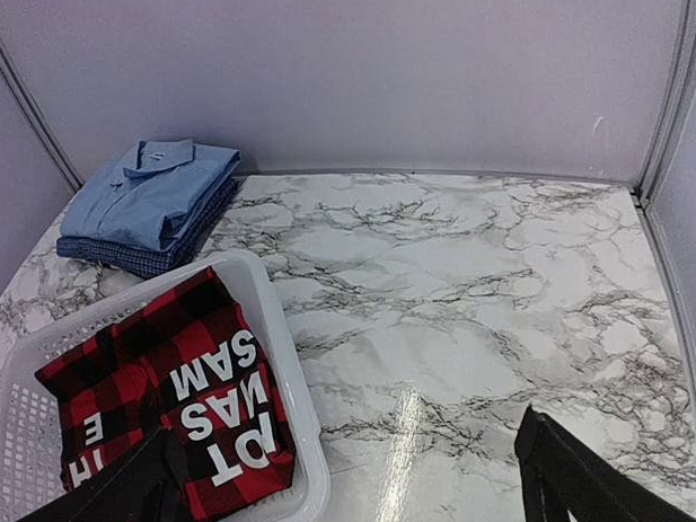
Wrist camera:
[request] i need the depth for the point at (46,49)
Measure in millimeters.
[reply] About 506 mm from the camera.
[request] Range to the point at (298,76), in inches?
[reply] About 19.9 in.
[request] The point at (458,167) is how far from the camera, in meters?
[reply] Depth: 0.559 m.
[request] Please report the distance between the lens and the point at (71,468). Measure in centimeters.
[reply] Approximately 30.2 cm.
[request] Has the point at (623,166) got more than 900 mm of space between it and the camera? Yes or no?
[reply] No.
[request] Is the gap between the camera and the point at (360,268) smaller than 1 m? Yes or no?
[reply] Yes.
